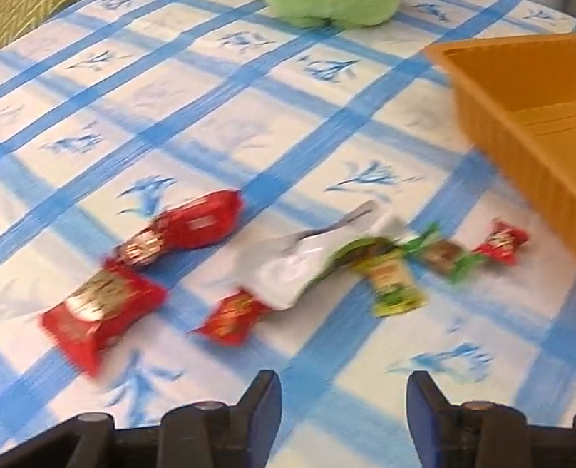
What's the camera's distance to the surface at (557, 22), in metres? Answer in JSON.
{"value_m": 0.606}
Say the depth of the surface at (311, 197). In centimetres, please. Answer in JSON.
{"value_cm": 37.5}
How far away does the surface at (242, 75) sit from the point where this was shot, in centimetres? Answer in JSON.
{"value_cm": 49.5}
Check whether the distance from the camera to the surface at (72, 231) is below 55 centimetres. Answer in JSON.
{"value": true}
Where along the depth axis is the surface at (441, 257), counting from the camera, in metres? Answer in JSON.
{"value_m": 0.316}
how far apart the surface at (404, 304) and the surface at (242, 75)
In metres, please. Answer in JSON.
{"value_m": 0.294}
